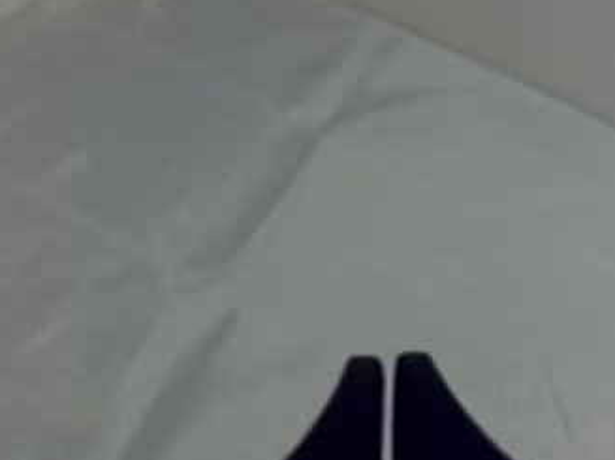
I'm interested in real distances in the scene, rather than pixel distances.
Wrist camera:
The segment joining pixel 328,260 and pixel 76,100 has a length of twenty-one centimetres.
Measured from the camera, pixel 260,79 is fifty-four centimetres away.
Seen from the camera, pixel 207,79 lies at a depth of fifty-three centimetres.
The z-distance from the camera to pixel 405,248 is forty-four centimetres.
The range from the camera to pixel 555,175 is fifty-five centimetres.
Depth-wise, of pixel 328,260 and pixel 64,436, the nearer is pixel 64,436.
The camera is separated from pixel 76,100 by forty-seven centimetres.
